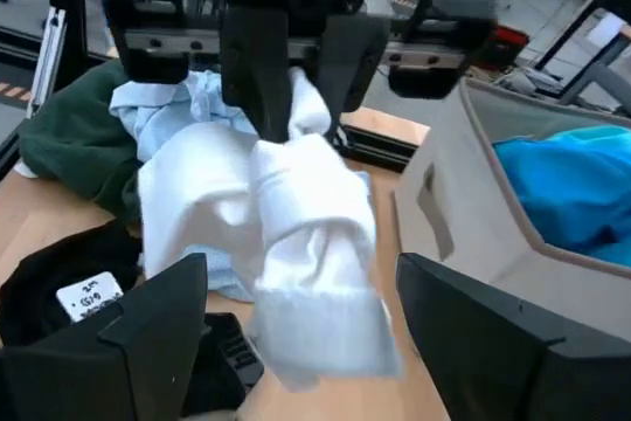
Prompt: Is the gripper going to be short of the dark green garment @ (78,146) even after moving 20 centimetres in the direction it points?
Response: yes

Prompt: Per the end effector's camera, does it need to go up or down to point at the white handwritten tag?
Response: down

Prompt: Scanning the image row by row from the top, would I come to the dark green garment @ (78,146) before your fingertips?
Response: yes

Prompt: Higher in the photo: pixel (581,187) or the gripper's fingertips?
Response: pixel (581,187)

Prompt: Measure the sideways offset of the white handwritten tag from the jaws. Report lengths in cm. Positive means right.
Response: -15.9

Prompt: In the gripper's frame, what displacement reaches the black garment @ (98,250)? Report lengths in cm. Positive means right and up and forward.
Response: -16.4, -10.4, 21.9

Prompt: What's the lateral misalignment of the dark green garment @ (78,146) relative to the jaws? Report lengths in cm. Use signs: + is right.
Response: -21.0

